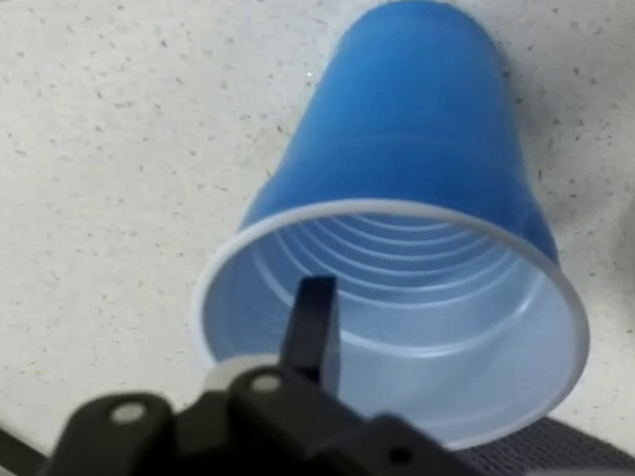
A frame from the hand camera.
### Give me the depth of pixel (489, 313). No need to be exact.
9 inches.

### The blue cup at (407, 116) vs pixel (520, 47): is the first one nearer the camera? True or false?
True.

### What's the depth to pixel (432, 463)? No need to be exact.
3 inches.

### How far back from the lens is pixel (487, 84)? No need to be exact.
8 inches.

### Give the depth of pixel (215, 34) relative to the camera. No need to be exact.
11 inches.

